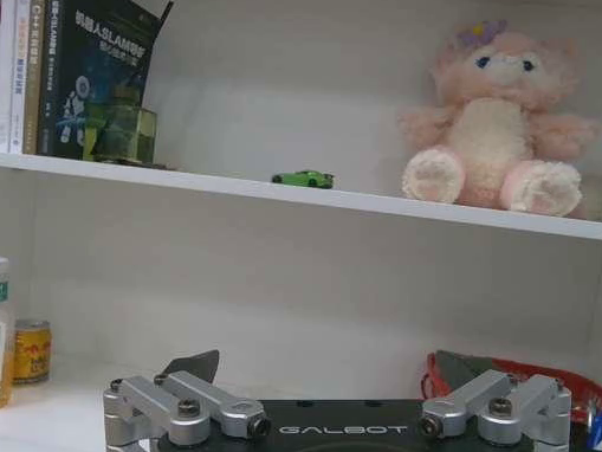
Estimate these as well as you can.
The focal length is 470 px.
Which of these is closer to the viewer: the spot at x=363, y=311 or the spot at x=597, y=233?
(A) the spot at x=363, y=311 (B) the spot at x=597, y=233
B
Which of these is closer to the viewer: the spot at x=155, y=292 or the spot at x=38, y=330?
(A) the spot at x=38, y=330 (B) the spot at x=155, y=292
A
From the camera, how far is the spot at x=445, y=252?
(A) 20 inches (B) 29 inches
B
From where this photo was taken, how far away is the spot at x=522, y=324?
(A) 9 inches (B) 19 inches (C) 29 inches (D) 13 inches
C
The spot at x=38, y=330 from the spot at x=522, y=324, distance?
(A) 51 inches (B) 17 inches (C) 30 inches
C
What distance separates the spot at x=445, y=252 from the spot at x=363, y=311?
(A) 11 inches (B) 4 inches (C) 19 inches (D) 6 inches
D
